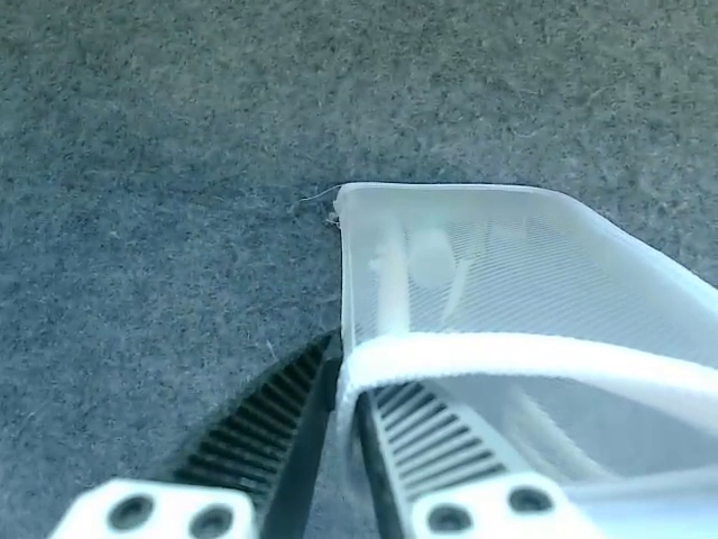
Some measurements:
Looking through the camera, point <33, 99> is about 28.1 centimeters away.
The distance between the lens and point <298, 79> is 28.1 centimeters.
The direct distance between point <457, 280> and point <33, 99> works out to 25.1 centimeters.
